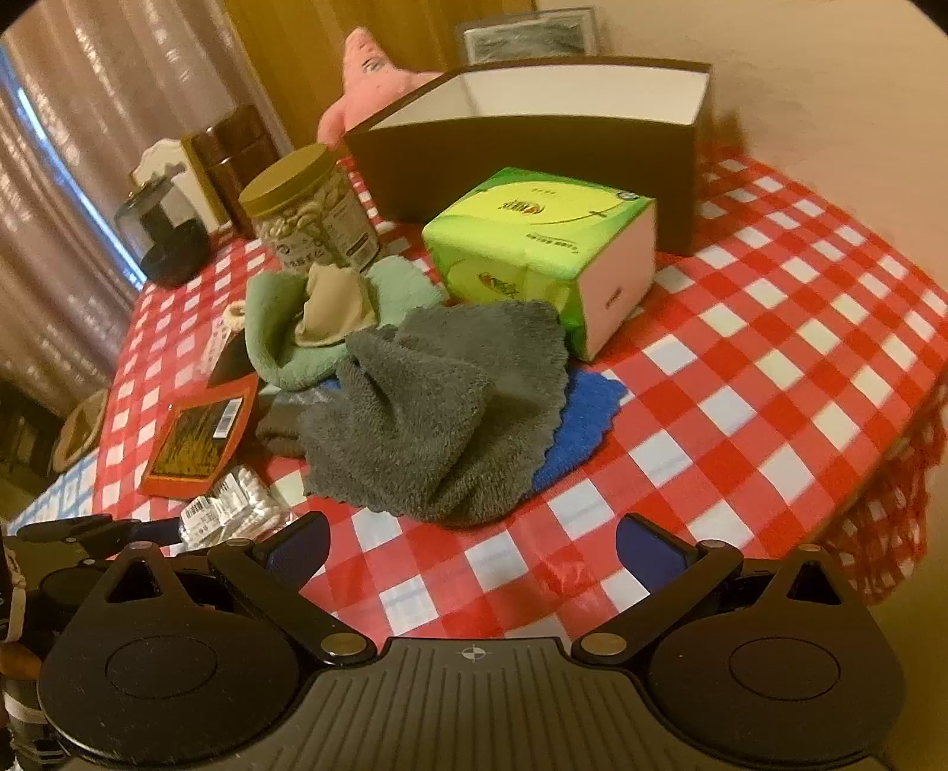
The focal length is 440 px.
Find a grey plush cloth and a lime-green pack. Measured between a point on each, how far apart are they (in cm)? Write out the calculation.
Grey plush cloth: at (439, 426), depth ≈ 22.3 cm
Lime-green pack: at (574, 245), depth ≈ 22.9 cm
Offset in the image plane ≈ 12.3 cm
Depth offset = 22.9 − 22.3 = 0.6 cm
Distance = √(offset in the image plane² + depth offset²) = √(12.3² + 0.6²) = 12.3 cm
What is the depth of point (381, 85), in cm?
49.4
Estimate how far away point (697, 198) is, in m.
0.28
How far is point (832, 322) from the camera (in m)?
0.25
